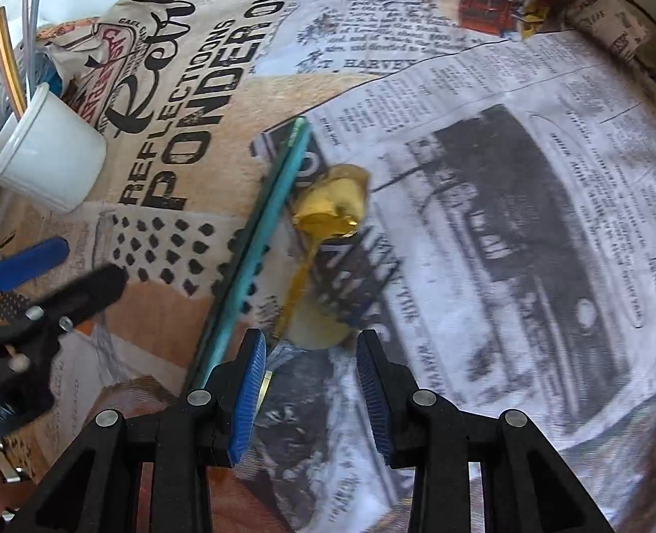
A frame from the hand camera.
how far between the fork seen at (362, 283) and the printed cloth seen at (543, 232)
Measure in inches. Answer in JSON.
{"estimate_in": 3.7}
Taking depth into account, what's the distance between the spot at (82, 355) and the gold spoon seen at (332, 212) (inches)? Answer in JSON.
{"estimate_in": 7.6}
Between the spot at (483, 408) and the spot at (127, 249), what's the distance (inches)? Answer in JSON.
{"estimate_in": 8.6}
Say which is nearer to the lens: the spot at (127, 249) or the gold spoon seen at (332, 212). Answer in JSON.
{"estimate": "gold spoon seen at (332, 212)"}
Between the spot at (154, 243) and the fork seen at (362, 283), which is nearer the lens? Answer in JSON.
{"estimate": "fork seen at (362, 283)"}
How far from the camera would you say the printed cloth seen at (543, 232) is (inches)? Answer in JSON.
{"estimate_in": 4.9}
